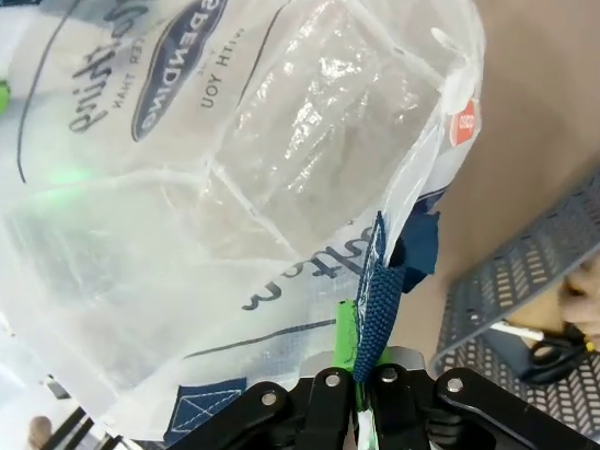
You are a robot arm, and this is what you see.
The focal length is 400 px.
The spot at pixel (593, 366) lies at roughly 37.9 cm from the camera.
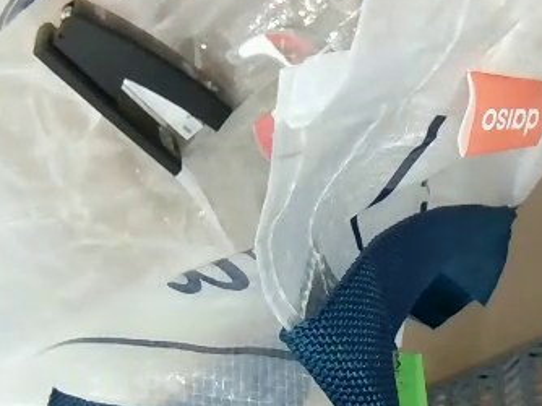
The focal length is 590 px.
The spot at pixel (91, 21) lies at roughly 28.5 cm from the camera.
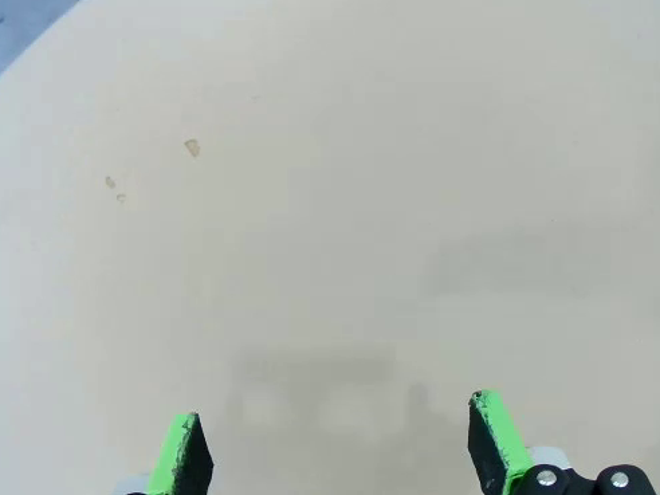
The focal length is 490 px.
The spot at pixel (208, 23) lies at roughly 29.7 cm from the camera.
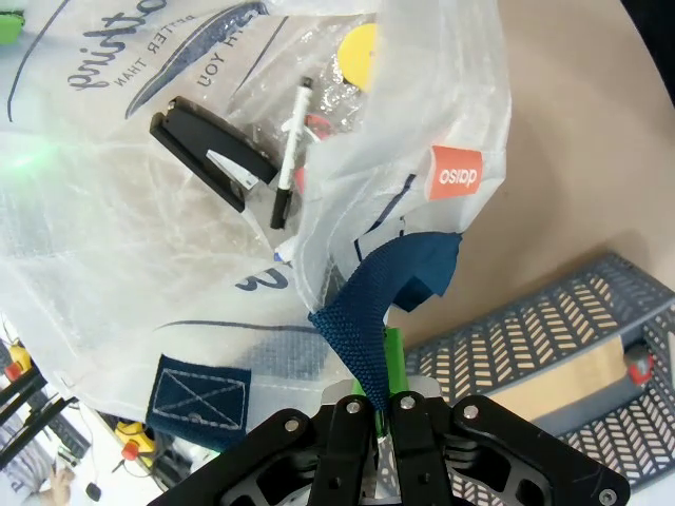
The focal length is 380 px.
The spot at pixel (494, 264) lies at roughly 34.8 cm from the camera.
